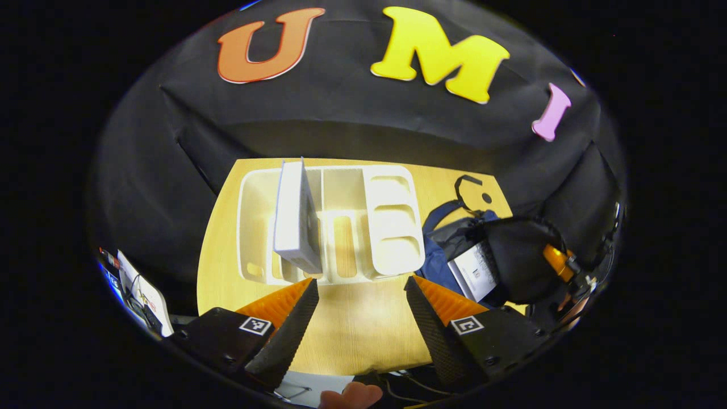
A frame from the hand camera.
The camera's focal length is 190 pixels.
What is the depth value of pixel (x=320, y=120)? Report lengths in m. Tell me briefly. -> I'd say 0.436 meters.
i need the depth for the wooden table at (x=352, y=318)
Report lengths in m. Tell me briefly. -> 0.328 meters from the camera.
Distance from camera: which is greater, the white book at (x=474, y=271) or pixel (x=483, y=216)? Tell me briefly. -> Probably pixel (x=483, y=216).
Camera-to-cream bookshelf at (x=341, y=221) range? Report lengths in m. Tell me briefly. -> Its depth is about 0.456 meters.
The wooden table at (x=352, y=318) to pixel (x=359, y=79), how far? Report lengths in m. Tell me briefly. -> Somewhere around 0.625 meters.
What's the depth to pixel (x=309, y=108)? Report lengths in m. Tell me briefly. -> About 0.395 meters.
Estimate depth: pixel (x=262, y=217). Report lengths in m. Tell me briefly. -> 0.400 meters.
Figure out the depth difference between pixel (x=278, y=165) and the closer pixel (x=359, y=79)
Report lengths in m. Tell me briefly. -> By about 0.234 meters.
